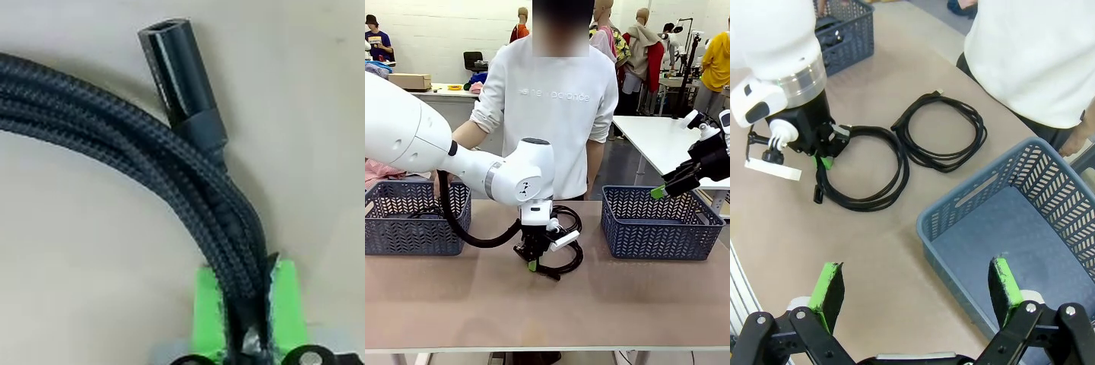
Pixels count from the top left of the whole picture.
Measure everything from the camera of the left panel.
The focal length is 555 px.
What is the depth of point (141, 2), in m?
0.130
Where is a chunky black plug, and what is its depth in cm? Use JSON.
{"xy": [179, 73], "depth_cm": 12.9}
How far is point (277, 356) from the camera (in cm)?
11.6
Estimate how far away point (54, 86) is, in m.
0.130
